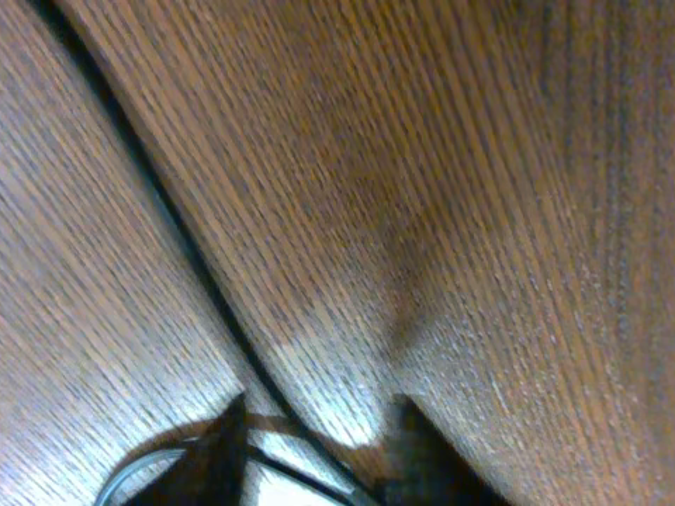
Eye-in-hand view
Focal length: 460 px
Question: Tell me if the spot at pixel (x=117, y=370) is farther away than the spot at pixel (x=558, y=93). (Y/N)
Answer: Y

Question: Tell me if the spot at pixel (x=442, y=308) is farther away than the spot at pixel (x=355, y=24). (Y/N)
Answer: Y

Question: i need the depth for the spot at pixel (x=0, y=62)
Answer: about 3.3 inches

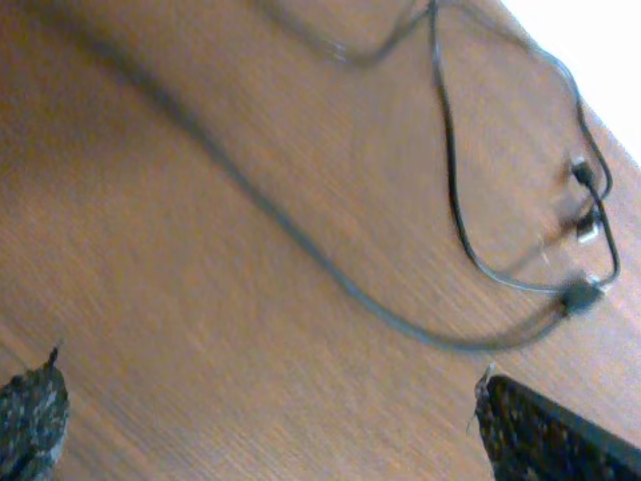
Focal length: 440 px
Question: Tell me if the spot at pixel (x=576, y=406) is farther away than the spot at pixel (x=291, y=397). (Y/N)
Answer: Y

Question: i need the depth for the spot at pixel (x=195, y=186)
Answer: about 7.0 inches

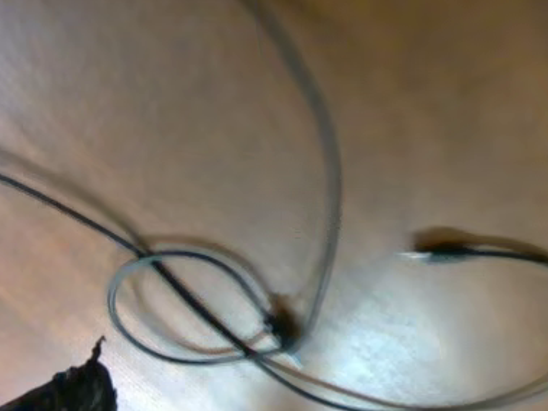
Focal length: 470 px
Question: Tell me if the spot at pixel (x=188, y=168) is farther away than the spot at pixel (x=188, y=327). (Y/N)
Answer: N

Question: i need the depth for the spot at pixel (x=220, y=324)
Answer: about 10.3 inches

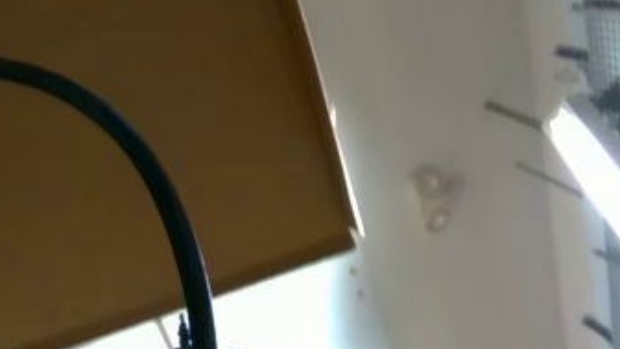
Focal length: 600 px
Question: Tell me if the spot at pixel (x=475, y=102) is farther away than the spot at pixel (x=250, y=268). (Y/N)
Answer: Y

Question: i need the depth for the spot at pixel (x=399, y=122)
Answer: about 109.5 inches

